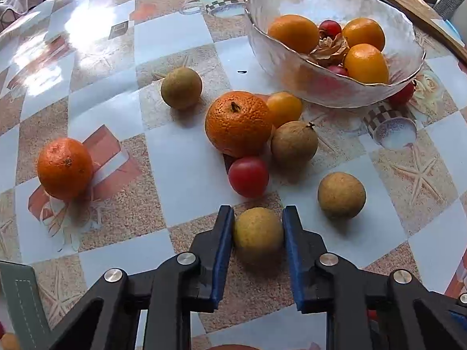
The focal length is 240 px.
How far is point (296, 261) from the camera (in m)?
0.08
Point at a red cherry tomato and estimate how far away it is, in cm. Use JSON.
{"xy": [248, 176], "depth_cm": 12.0}
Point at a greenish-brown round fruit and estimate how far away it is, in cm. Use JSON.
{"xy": [181, 87], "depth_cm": 13.7}
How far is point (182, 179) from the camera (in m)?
0.14
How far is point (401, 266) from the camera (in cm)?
11.9
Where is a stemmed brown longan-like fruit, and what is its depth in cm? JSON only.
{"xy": [294, 142], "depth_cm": 12.4}
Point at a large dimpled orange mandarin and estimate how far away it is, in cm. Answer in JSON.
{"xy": [239, 123], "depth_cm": 11.9}
